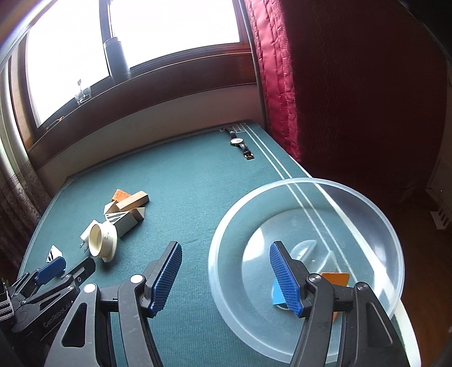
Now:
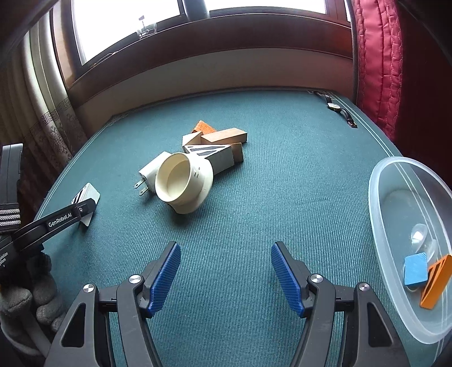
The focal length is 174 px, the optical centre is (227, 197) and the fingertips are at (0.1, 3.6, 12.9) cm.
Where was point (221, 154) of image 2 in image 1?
[124, 219]
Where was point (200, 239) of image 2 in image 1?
[116, 278]
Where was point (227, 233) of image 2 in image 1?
[129, 273]
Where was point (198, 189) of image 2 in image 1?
[109, 246]
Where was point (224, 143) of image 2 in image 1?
[127, 209]
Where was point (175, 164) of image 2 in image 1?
[98, 231]
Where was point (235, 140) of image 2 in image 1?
[137, 203]
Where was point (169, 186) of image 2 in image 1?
[98, 245]
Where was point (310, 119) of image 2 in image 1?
[207, 164]
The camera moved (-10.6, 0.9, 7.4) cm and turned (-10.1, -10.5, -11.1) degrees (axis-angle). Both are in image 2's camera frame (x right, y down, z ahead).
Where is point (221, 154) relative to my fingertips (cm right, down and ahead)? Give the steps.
In image 1: (124, 219)
Lens distortion: too large to triangulate
Estimated depth ≈ 18.4 cm
Right of the camera ≈ -0.6 cm
Down from the camera ≈ -4.7 cm
From the fingertips = (right, down, depth) − fingertips = (-0.6, -4.7, 18.4) − (0.1, 3.6, 12.9) = (-0.7, -8.3, 5.5) cm
If I closed now, would that point be between the fingertips? no
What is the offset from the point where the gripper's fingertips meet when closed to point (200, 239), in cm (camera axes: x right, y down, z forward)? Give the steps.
In image 1: (116, 278)
Lens distortion: too large to triangulate
Estimated depth ≈ 14.9 cm
Right of the camera = (x − centre x) × depth / focal length = (200 − 227) × 14.9 / 174 = -2.3 cm
Down from the camera = (y − centre y) × depth / focal length = (239 − 197) × 14.9 / 174 = 3.6 cm
From the fingertips = (right, down, depth) − fingertips = (-2.3, 3.6, 14.9) − (0.1, 3.6, 12.9) = (-2.4, 0.0, 2.0) cm
If I closed now, would that point be between the fingertips? no
